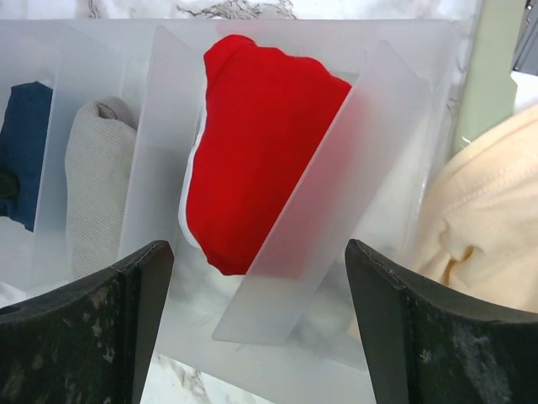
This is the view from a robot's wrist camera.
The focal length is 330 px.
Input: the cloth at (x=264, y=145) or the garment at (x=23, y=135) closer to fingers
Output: the cloth
